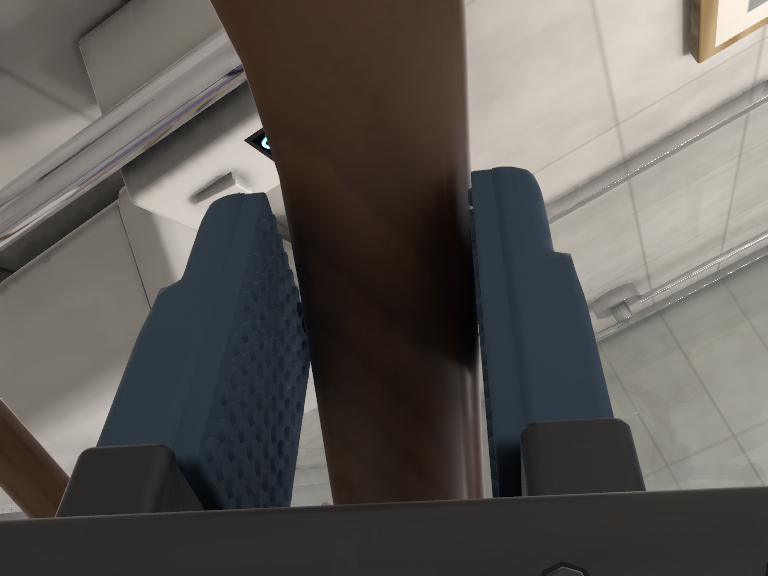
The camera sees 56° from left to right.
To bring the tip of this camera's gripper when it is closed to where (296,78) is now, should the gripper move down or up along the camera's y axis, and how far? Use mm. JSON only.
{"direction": "up", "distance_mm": 29}

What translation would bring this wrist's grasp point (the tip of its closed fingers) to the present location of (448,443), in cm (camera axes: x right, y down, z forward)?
(1.2, 3.3, 0.5)

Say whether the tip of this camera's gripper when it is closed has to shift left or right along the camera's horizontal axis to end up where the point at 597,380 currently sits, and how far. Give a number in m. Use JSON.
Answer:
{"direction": "right", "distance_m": 0.024}

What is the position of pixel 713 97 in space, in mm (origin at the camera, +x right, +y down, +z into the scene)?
(459, -265, 1011)

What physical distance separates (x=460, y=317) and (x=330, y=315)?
0.076 feet

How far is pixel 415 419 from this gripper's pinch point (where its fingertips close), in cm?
2.9

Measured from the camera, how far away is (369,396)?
13.4 centimetres

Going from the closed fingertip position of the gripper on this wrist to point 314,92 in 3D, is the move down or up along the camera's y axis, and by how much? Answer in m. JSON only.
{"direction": "up", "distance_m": 0.027}

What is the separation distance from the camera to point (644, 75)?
872 mm

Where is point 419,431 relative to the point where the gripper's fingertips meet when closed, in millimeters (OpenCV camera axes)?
(7, 31, 4)

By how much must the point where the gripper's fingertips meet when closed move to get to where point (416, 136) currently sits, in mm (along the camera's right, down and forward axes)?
(5, -20, -13)

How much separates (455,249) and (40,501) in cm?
10.2

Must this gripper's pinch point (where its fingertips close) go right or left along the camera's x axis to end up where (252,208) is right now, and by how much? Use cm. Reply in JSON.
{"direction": "left", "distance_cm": 2.1}

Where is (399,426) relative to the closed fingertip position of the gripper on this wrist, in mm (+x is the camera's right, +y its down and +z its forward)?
(3, 30, 4)

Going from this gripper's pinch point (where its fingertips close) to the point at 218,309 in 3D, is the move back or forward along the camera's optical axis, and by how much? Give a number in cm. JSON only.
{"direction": "back", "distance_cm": 3.1}

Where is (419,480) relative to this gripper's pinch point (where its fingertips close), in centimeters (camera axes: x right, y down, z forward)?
(0.7, 4.1, 0.8)

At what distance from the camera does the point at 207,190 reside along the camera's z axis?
46.2cm

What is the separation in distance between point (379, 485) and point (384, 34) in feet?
0.270

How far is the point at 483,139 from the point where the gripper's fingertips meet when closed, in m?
0.748

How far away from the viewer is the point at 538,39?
2.350 feet
